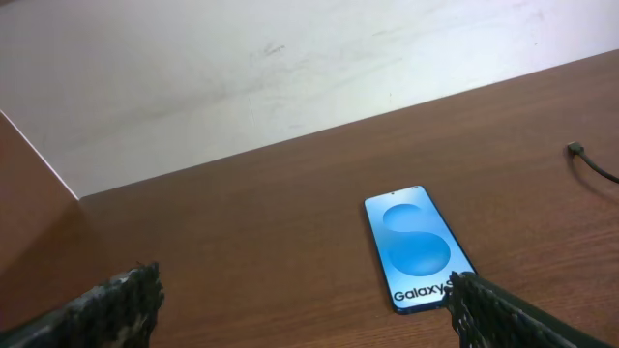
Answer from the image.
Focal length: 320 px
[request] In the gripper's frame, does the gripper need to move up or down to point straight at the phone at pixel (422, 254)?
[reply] down
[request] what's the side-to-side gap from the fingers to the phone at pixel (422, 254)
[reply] 4.2 in to the right
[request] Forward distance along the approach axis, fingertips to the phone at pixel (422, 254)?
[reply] 6.3 in
